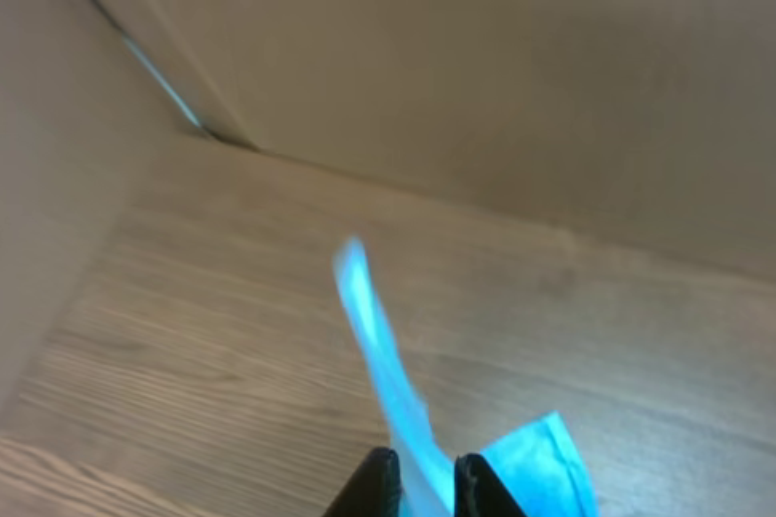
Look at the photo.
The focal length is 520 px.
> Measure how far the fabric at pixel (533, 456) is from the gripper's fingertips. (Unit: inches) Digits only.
16.0
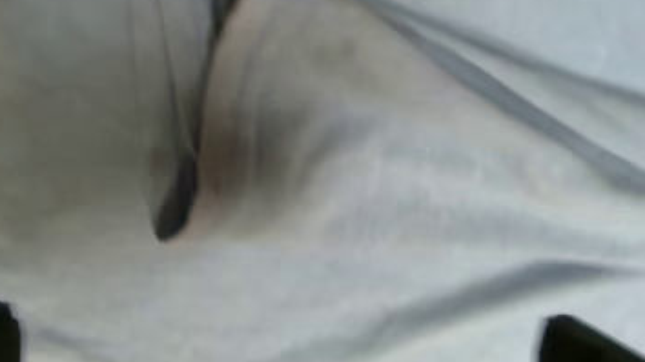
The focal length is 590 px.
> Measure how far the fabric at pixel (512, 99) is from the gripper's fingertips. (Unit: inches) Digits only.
4.9
